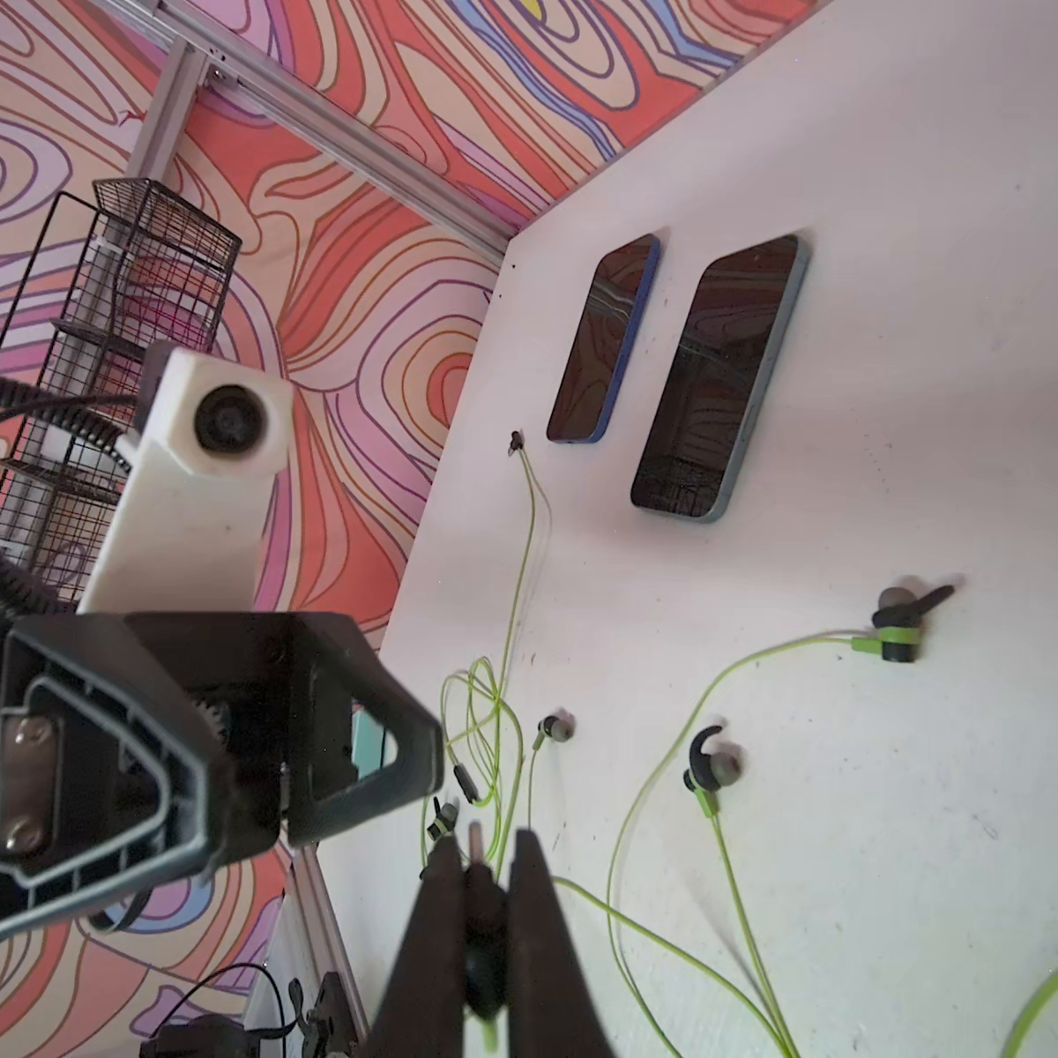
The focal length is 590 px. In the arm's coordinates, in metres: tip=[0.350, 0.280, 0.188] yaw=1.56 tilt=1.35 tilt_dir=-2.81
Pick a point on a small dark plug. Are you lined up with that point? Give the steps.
Small dark plug: at (482, 907)
Going straight down, the gripper lands at: (998, 961)
Offset right in the picture ≈ 0.011 m (measured in the arm's xy plane; from this camera angle, the point appears left of the landing spot)
Offset up in the picture ≈ -0.008 m (measured in the arm's xy plane; from this camera angle, the point appears above the landing spot)
Picture right, in the arm's axes = (cos(yaw), sin(yaw)) = (cos(1.56), sin(1.56)) = (0.011, 1.000)
Picture up, in the arm's axes = (-sin(yaw), cos(yaw)) = (-1.000, 0.011)
Move = offset right × picture right + offset up × picture up = 0.011 × (0.011, 1.000) + (-0.008) × (-1.000, 0.011) = (0.008, 0.011) m
New position = tip + move = (0.350, 0.280) + (0.008, 0.011) = (0.358, 0.291) m
Distance to move = √(0.008² + 0.011²) = 0.014 m
Lined up (within 0.02 m)? 0.014 < 0.02, so yes
